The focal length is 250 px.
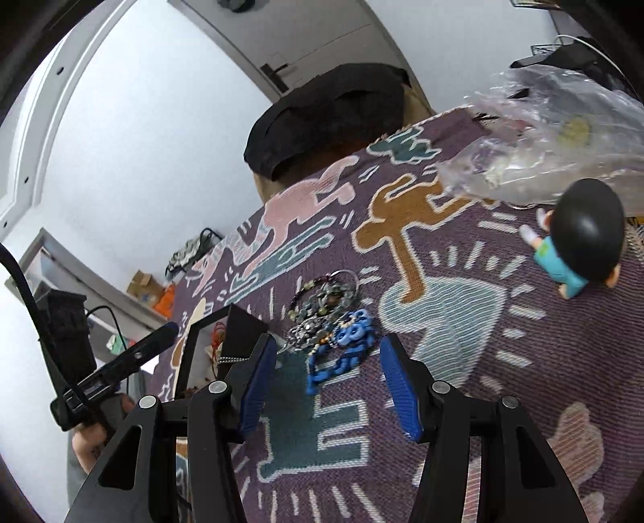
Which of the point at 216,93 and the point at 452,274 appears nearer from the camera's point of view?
the point at 452,274

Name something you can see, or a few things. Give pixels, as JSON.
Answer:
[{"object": "blue chain", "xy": [342, 350]}, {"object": "clear plastic bag", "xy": [556, 145]}]

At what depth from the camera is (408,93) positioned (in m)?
0.463

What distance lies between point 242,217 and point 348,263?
177.7 centimetres

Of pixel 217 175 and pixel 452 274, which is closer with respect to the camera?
pixel 452 274

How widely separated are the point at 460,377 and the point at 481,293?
7.0 centimetres

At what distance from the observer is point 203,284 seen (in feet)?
1.688

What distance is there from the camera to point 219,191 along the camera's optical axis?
1658 millimetres

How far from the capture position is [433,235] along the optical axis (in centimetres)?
23.3

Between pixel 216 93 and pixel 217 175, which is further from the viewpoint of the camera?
pixel 217 175

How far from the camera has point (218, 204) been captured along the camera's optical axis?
173.6cm

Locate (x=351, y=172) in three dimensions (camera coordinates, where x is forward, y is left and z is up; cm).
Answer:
(39.0, -4.2, 17.5)

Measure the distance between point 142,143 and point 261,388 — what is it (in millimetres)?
2013

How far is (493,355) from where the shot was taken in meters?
0.141

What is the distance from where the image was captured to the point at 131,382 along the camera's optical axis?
3.708 feet

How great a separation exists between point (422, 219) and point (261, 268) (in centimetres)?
25.9

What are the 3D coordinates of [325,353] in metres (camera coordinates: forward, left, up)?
(0.231, 0.000, -0.073)

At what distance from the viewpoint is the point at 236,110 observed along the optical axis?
49.10 inches
